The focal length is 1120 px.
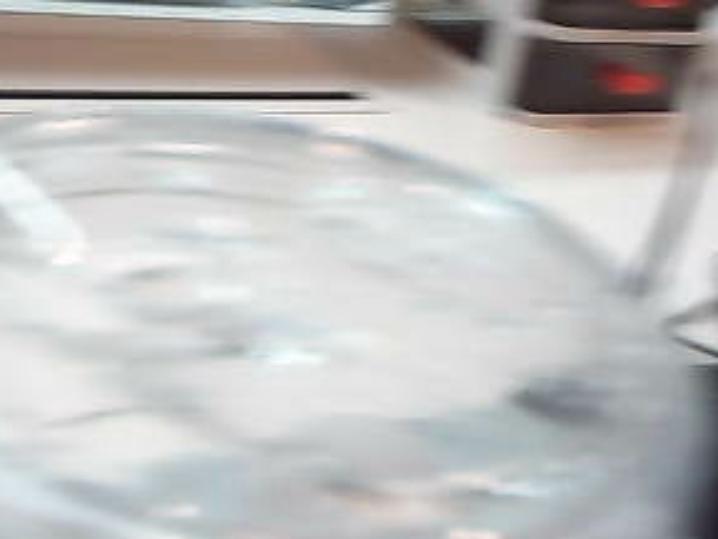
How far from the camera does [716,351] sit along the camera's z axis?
442 millimetres

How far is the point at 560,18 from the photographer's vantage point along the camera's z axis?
24.71 inches

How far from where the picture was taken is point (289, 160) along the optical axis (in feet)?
1.711

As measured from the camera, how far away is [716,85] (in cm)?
79.6

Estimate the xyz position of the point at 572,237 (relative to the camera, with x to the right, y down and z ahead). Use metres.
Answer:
(0.095, -0.014, 0.512)

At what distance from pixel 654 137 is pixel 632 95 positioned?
0.027 meters

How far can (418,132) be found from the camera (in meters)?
0.599

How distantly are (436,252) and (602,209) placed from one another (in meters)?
0.121

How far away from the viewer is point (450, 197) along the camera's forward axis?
0.522 metres

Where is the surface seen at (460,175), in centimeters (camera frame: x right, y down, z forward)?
(4.9, -4.6, 55.6)

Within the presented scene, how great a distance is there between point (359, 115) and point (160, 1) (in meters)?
0.174

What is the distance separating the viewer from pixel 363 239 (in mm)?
466

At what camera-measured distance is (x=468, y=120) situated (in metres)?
0.635

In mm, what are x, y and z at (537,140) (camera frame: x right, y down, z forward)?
(97, -70, 628)

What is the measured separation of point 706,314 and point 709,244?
7.9 cm

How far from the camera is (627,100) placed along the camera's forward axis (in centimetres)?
67.0

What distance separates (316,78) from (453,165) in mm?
122

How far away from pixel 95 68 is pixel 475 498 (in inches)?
15.04
